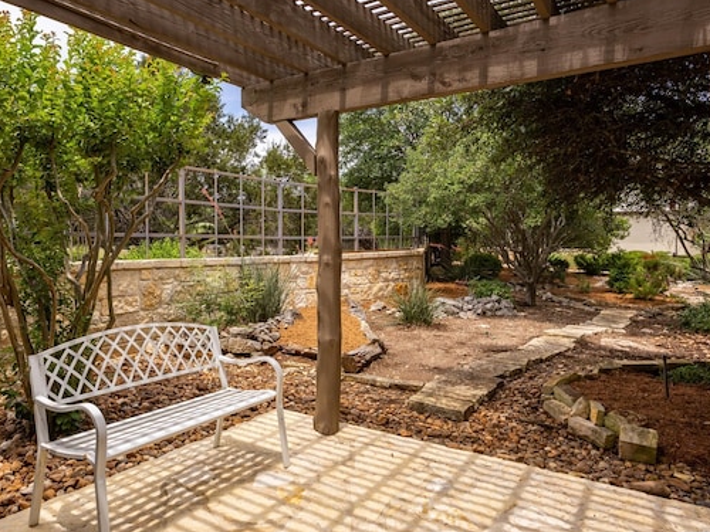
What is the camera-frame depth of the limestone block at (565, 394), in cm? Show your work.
Opposite edges: (553, 387), (575, 404)
Physical span across the line of sight ≈ 20.2 cm
Span in pixels = sqrt((575 - 553)^2 + (404 - 387)^2) = 28 px
Focal length ≈ 500 px
Distance from the camera = focal length * physical span / span in pixels = 500 * 20.2 / 28 = 360.7 cm
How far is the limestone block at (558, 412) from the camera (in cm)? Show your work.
Opposite edges: (543, 401), (569, 417)
Physical span across the line of sight ≈ 21.5 cm
Span in pixels = sqrt((569 - 543)^2 + (417 - 401)^2) = 31 px
Distance from the camera = focal length * physical span / span in pixels = 500 * 21.5 / 31 = 346.8 cm
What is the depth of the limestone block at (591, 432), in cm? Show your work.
Opposite edges: (567, 423), (616, 443)
Physical span across the line of sight ≈ 33.3 cm
Span in pixels = sqrt((616 - 567)^2 + (443 - 423)^2) = 53 px
Distance from the camera = focal length * physical span / span in pixels = 500 * 33.3 / 53 = 314.2 cm
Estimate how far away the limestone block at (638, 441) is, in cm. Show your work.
Opposite edges: (617, 444), (658, 444)
Physical span across the line of sight ≈ 23.5 cm
Span in pixels = 658 - 617 = 41 px
Distance from the camera = focal length * physical span / span in pixels = 500 * 23.5 / 41 = 286.6 cm
